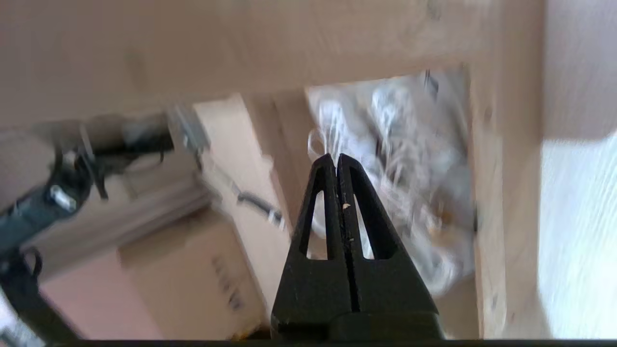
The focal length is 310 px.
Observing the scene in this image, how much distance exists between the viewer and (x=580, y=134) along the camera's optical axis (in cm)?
25.6

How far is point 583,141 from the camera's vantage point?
0.845 ft

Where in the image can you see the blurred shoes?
(399, 159)

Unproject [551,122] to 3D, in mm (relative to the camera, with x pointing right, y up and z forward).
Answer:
(210, 46, 267)

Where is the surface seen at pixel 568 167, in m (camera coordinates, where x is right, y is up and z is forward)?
(0.231, 0.006, 0.274)

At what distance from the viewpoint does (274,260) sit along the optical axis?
1088 millimetres

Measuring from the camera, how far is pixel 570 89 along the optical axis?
0.247 m

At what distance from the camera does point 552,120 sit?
0.876 ft

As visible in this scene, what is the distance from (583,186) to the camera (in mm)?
272

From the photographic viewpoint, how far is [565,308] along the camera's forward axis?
0.334 metres

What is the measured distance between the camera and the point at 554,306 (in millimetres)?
343
